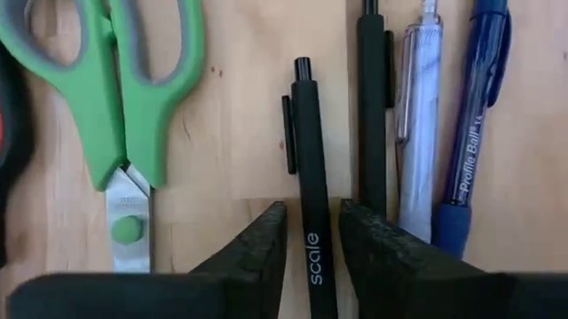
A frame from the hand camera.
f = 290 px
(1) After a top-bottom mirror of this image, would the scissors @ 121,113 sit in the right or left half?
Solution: left
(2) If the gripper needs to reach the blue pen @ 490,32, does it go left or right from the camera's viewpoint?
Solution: right
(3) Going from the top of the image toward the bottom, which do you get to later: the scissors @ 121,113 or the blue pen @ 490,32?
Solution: the scissors
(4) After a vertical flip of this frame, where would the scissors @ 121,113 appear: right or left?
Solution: left
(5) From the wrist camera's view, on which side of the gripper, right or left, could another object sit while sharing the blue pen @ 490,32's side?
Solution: right
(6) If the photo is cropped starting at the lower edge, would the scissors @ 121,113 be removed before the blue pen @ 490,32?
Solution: yes
